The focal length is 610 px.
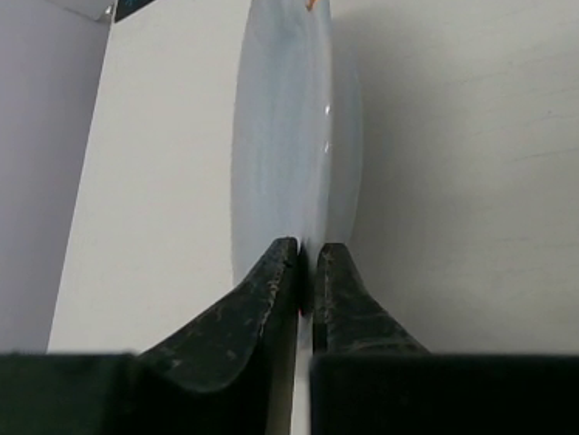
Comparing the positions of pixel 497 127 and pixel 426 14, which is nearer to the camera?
pixel 497 127

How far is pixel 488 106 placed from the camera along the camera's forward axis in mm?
192

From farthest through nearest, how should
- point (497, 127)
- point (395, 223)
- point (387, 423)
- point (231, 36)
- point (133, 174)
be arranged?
point (133, 174)
point (231, 36)
point (395, 223)
point (497, 127)
point (387, 423)

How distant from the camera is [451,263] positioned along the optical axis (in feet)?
0.620

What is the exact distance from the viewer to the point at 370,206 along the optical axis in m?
0.219

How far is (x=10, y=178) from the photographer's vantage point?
424 millimetres

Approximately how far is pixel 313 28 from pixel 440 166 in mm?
65

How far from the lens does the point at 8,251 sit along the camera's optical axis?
42.0cm

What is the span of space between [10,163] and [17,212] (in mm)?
34

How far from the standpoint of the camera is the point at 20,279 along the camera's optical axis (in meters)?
0.423

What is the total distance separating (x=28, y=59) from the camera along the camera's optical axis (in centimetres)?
44.0

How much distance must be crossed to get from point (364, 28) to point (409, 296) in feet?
0.368

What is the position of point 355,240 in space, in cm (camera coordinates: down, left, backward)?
(0.8, -2.4, -22.1)

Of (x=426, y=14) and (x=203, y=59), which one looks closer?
(x=426, y=14)

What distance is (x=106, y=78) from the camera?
41.3cm

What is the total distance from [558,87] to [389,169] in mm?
64

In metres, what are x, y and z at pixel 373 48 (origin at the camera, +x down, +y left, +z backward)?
(-0.067, -0.034, -0.236)

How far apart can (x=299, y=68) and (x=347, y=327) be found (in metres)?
0.115

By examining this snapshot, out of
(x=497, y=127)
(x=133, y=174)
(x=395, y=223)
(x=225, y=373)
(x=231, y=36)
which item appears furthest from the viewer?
(x=133, y=174)

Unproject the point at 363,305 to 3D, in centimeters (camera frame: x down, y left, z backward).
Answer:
(1.5, -1.2, -10.1)

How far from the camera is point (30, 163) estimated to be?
0.435 metres

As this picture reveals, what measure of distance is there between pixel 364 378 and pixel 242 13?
300 mm

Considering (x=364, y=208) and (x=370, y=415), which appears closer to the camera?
(x=370, y=415)
